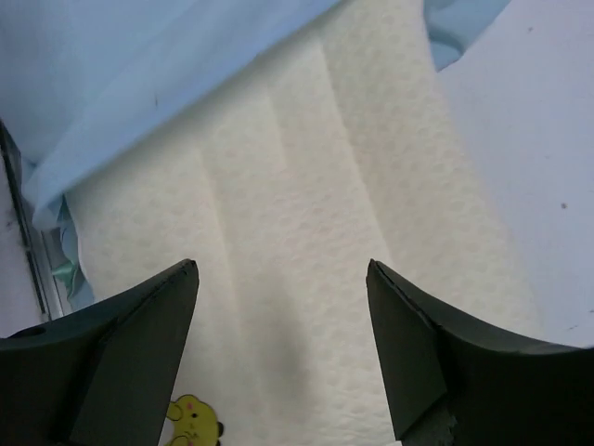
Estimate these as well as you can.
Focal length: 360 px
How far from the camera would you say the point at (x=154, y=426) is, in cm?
That's 10.5 cm.
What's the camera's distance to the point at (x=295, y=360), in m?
Maybe 0.331 m.
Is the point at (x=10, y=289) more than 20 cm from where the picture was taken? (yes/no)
Yes
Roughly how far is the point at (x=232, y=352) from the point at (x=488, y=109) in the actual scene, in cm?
36.2 cm or so.
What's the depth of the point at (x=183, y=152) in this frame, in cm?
34.1 cm from the camera.
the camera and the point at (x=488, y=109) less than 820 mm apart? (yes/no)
Yes
